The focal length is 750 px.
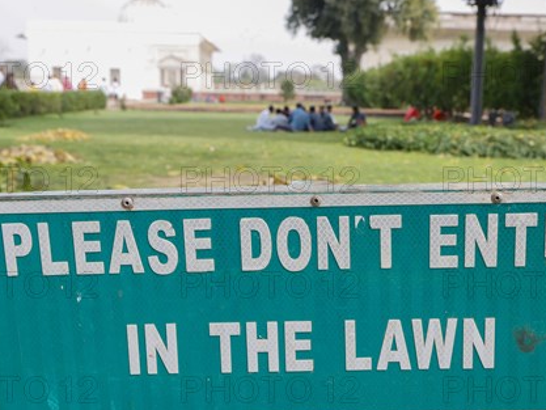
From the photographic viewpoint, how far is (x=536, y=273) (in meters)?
1.14

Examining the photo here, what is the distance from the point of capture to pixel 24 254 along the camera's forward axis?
1.17 metres

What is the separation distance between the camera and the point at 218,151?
11.9 meters

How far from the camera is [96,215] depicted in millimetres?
1164

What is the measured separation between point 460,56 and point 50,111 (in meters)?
14.4

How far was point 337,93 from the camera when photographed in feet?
142

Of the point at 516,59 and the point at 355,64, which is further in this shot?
the point at 355,64

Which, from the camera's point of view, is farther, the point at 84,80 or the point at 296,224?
the point at 84,80

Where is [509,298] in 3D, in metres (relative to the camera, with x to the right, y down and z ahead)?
(0.37, 0.14, 1.15)

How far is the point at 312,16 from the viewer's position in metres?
39.3

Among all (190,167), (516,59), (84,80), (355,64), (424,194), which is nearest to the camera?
(424,194)

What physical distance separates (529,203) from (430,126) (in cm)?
1284

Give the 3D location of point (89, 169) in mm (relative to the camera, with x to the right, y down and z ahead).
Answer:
(-2156, -415, 8965)

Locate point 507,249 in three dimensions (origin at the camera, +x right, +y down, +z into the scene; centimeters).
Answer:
(36, 7, 114)

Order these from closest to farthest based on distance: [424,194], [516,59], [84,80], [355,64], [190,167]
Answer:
[424,194] < [84,80] < [190,167] < [516,59] < [355,64]

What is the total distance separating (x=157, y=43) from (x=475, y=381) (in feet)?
156

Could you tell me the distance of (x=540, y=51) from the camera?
1831 centimetres

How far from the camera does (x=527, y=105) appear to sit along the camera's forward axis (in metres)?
18.6

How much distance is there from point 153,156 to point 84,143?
2.85 metres

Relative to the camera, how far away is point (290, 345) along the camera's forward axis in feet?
3.87

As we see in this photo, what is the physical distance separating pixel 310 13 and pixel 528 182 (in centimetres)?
3940

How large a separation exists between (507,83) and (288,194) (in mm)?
18527

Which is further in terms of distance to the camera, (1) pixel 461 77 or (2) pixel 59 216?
(1) pixel 461 77
